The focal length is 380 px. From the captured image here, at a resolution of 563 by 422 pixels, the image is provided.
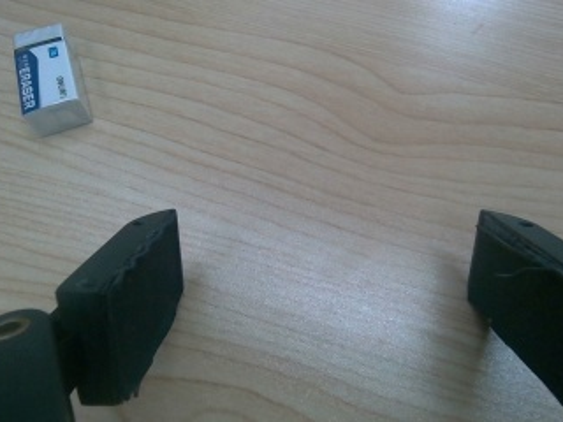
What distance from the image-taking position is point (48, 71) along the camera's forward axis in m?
0.131

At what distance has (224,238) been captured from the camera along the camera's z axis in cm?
11.2

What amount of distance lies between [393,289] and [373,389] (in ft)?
0.086

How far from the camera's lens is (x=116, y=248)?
0.074 metres

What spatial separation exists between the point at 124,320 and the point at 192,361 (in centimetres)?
3.7

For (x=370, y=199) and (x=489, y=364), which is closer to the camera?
(x=489, y=364)

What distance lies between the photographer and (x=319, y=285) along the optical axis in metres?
0.104

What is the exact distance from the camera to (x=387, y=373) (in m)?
0.093

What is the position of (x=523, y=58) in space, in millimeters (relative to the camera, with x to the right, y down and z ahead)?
(94, -59, 144)

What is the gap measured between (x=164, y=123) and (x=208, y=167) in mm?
25

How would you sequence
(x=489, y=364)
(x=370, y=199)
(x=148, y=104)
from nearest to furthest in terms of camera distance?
(x=489, y=364)
(x=370, y=199)
(x=148, y=104)

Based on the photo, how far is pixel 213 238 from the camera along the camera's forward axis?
0.367 ft

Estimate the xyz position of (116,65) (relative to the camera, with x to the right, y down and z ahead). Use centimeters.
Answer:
(-6.3, -5.6, 14.7)

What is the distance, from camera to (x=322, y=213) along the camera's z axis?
0.376 feet

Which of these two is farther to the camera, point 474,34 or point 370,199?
point 474,34

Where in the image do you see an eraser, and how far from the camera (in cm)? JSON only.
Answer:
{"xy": [51, 80], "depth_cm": 12.9}

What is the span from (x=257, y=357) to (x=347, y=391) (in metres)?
0.023

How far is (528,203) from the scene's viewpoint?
11.5 cm
